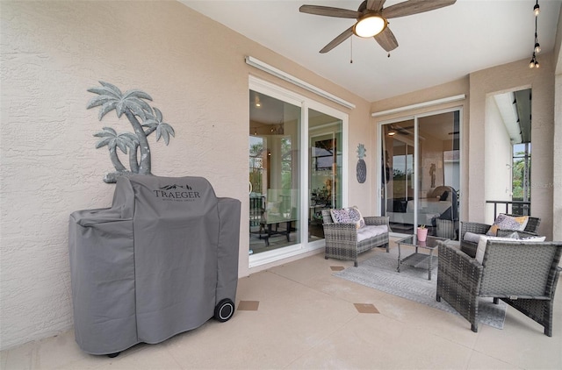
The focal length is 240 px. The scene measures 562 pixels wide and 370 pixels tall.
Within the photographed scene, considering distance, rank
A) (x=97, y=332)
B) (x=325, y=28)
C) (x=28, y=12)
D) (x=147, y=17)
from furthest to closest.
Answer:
1. (x=325, y=28)
2. (x=147, y=17)
3. (x=28, y=12)
4. (x=97, y=332)

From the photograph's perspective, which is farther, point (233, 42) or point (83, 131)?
point (233, 42)

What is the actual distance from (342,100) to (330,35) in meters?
1.63

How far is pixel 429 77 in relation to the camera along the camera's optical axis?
175 inches

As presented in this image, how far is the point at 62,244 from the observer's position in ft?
6.47

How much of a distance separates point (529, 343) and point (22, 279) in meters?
3.84

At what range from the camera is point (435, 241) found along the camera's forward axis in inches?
131

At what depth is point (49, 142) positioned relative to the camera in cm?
192

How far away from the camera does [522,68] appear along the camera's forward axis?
3.77 metres

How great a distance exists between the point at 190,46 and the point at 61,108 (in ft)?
4.67

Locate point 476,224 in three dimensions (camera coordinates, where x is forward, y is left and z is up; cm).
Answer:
(370, -299, -61)

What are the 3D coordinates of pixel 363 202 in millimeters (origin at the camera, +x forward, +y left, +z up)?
(5535, -1876, -411)

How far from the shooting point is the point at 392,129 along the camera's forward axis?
5.68 metres

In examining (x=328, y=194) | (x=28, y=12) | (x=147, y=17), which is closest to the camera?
(x=28, y=12)

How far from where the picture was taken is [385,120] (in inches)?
222

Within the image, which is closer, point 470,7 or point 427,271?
point 470,7

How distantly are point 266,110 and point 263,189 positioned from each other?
1250mm

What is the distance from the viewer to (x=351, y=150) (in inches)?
204

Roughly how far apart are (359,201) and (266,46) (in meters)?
3.64

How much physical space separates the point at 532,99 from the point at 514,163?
253 inches

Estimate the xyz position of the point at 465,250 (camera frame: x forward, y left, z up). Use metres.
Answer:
(3.49, -2.67, -0.94)

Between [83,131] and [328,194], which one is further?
[328,194]

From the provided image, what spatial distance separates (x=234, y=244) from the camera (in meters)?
2.17
